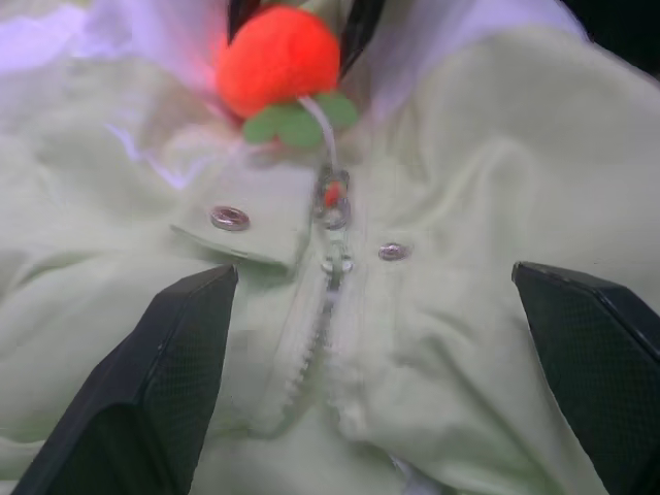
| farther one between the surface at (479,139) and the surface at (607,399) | The surface at (479,139) |
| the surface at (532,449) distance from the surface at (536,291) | 36 mm |
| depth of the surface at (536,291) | 90 mm |
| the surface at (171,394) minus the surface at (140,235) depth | -69 mm |
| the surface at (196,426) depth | 75 mm |
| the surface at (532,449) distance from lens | 91 mm |
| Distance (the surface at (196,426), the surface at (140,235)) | 81 mm |
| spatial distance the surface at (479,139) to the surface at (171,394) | 125 mm |
